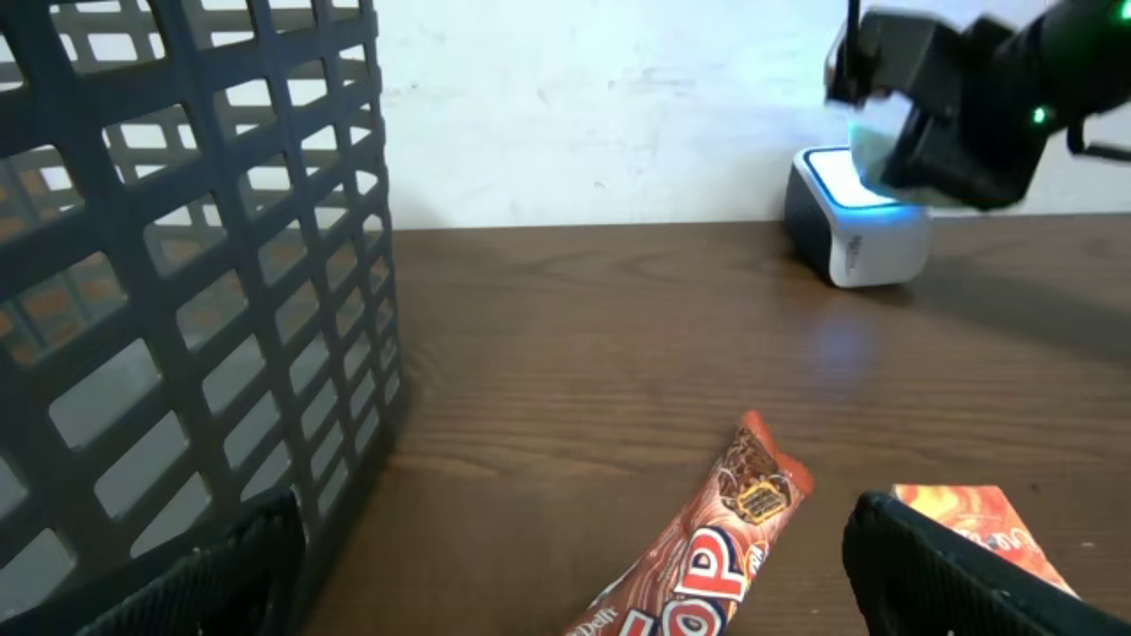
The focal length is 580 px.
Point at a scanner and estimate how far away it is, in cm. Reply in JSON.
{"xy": [856, 223], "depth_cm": 45.0}
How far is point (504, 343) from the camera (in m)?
0.426
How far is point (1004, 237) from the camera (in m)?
0.557
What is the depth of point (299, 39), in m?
0.183
